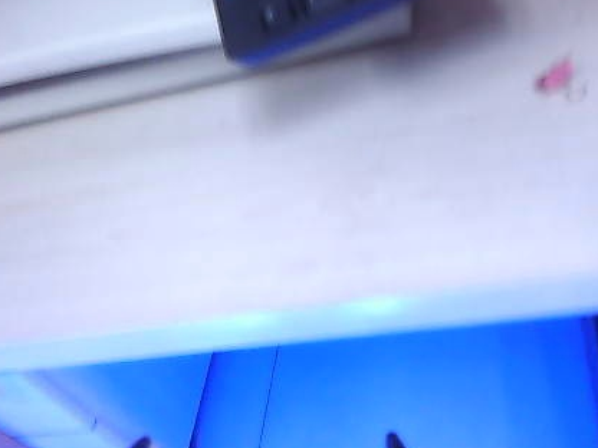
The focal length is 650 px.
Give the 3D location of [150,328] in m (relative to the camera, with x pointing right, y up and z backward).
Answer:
(-0.064, -0.045, -0.289)

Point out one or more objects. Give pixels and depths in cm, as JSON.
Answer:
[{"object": "small pink scrap", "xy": [557, 78], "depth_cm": 29.2}]

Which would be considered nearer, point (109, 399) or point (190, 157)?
point (190, 157)

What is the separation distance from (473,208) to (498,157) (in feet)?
0.10

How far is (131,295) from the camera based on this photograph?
305 millimetres

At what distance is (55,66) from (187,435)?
31.76 inches

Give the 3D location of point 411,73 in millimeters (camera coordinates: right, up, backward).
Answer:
(58, 78, -333)

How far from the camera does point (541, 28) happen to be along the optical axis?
32.0 centimetres

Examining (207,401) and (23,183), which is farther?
(207,401)

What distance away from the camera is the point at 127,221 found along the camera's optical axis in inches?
13.41

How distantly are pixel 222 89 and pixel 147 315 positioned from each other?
0.16 metres

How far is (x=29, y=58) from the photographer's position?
0.38 m

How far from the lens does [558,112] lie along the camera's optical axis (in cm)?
27.8

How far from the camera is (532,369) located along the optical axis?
37.70 inches

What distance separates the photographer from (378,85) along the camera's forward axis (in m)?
0.34

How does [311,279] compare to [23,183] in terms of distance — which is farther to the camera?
[23,183]

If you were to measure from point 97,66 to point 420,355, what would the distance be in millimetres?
791

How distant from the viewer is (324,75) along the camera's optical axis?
362 millimetres
